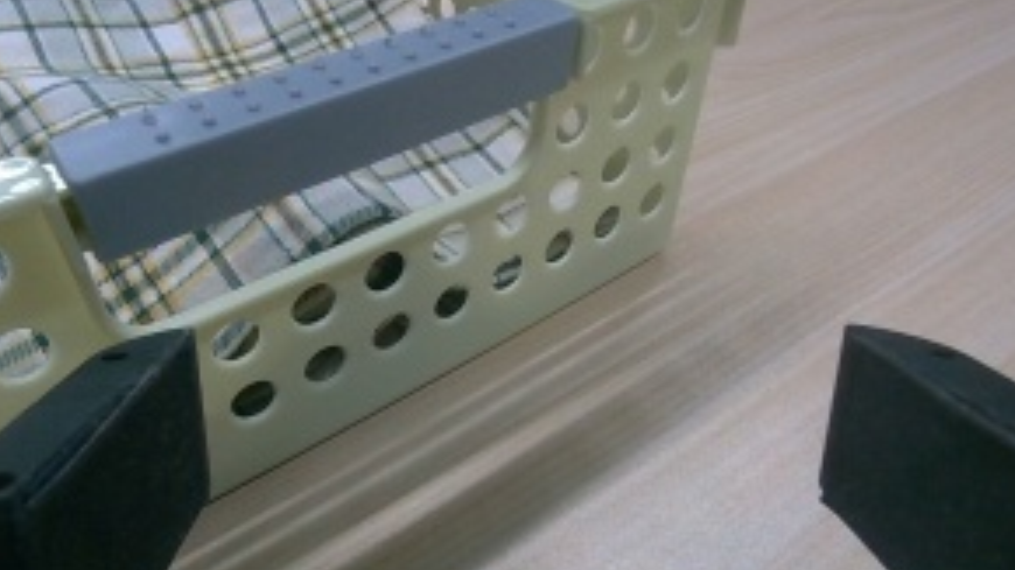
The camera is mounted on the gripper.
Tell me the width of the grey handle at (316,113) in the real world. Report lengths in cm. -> ~1.5 cm
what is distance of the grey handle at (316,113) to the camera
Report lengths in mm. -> ~99 mm
